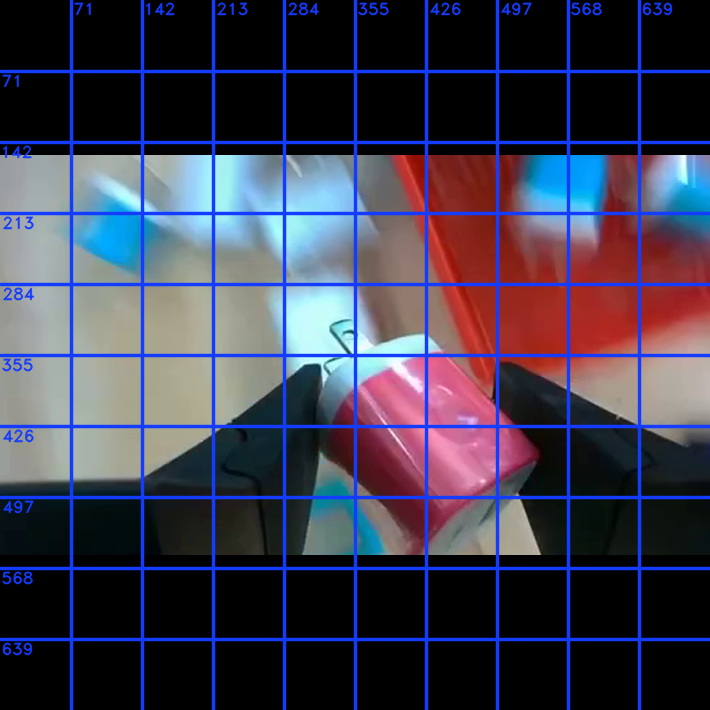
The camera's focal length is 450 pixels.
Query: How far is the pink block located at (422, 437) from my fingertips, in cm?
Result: 3.0 cm
